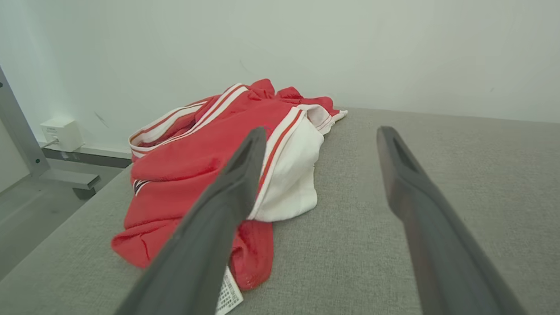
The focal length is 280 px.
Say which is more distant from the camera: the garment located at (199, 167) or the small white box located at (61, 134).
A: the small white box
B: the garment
A
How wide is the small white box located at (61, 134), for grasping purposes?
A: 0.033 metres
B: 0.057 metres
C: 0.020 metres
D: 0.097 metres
D
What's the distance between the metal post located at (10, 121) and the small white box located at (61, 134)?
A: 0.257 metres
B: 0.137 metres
B
